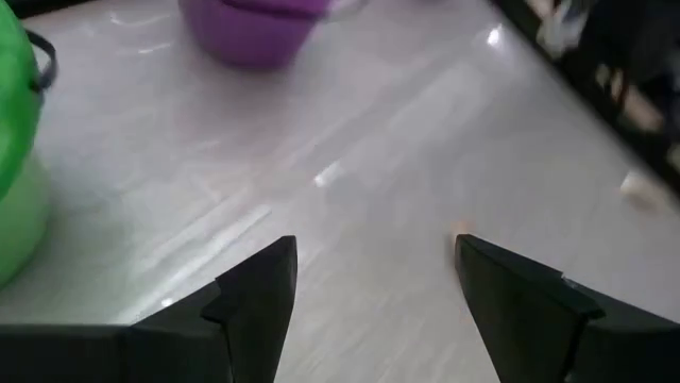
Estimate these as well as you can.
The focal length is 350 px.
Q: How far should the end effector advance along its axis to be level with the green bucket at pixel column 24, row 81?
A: Roughly 2.5 cm
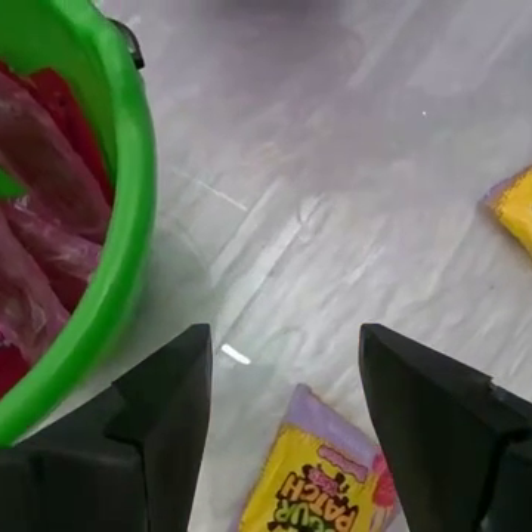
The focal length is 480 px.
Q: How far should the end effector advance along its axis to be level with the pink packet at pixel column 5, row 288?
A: Roughly 11.1 cm
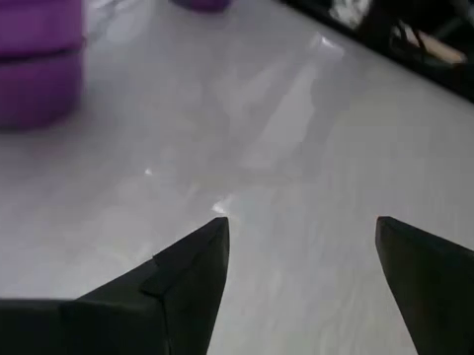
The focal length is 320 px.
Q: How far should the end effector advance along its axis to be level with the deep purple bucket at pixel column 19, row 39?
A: Roughly 12.7 cm
